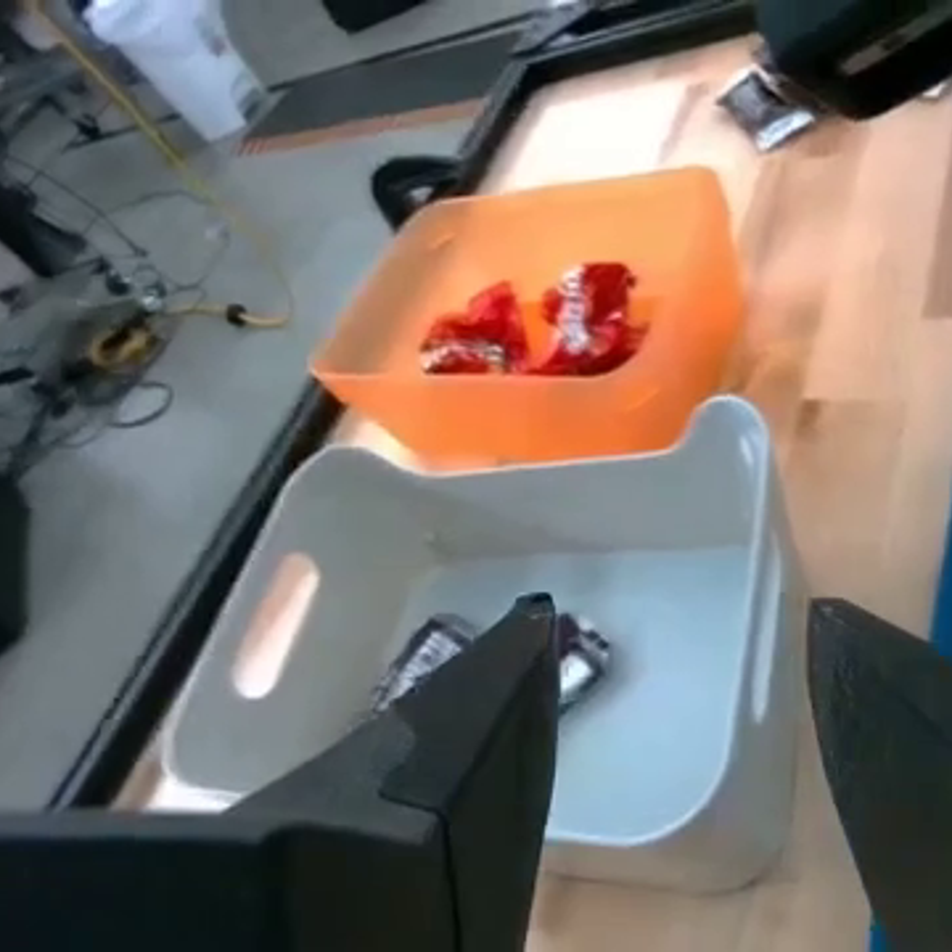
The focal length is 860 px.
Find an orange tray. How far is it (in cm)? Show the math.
Pixel: (665, 236)
Edges: (319, 358), (740, 297)
Size in the image = √((740 − 319)² + (358 − 297)²) = 425 px
Physical size ≈ 20.4 cm
Depth = focal length × physical size ÷ size in the image = 860 × 20.4 ÷ 425 = 41.3 cm
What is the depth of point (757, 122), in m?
0.493
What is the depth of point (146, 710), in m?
0.399
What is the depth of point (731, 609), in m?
0.311
